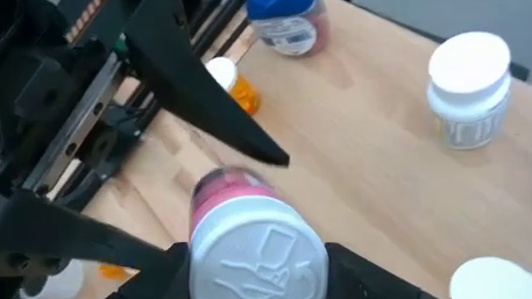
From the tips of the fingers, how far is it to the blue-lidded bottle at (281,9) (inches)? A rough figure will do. ~12 inches.
